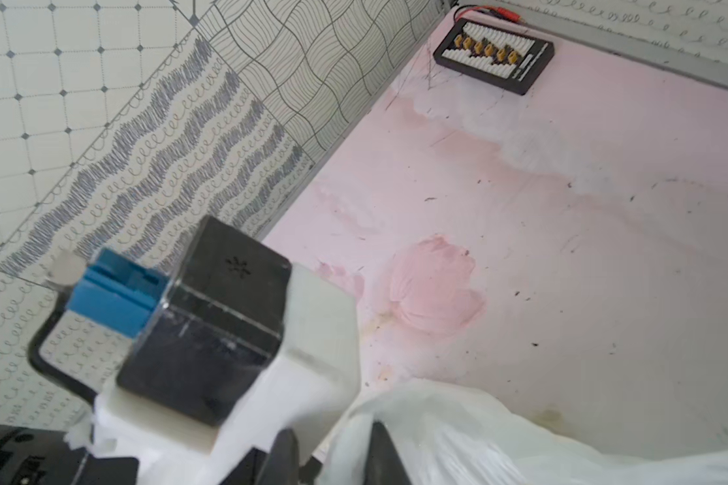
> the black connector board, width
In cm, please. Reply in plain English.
7.3 cm or so.
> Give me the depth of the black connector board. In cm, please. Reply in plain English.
The black connector board sits about 56.5 cm away.
